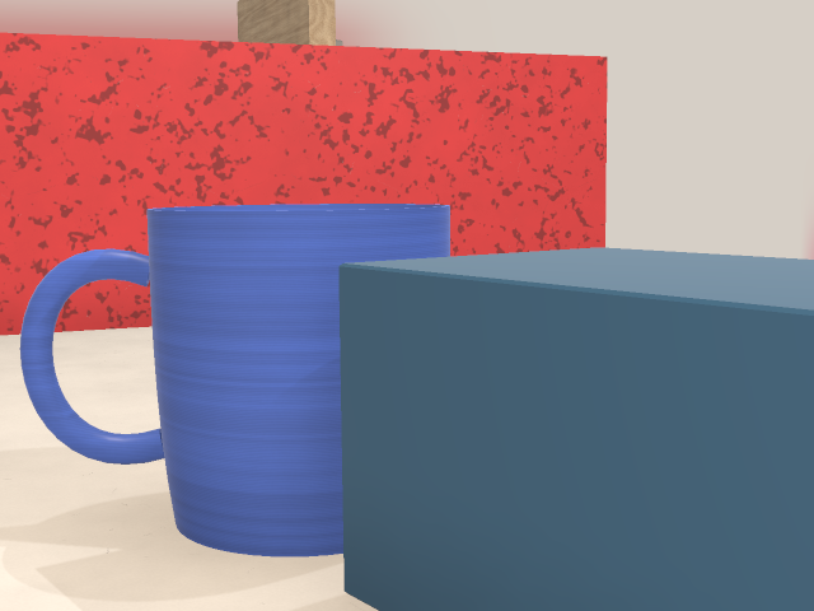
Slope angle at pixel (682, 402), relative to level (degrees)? 90
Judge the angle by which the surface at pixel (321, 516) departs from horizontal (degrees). 82
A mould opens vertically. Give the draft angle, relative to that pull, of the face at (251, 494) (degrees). 6
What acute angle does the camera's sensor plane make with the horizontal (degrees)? 83
